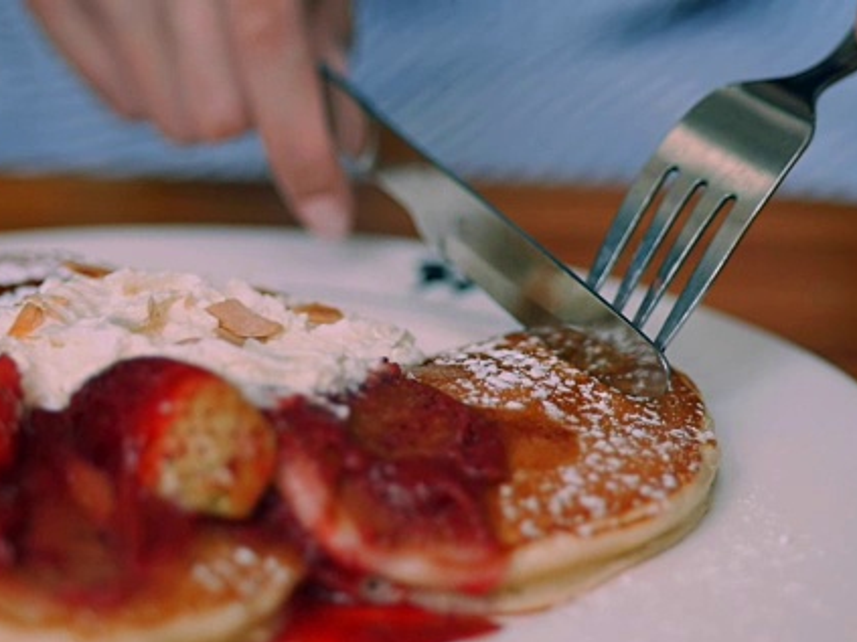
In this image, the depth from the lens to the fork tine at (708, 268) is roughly 40cm.
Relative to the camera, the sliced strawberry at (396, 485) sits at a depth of 35cm.
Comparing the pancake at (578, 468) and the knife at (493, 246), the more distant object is the knife.
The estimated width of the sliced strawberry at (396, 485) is 3cm.
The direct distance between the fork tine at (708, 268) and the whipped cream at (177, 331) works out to 10cm.
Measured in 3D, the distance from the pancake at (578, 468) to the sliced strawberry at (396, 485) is 4cm.
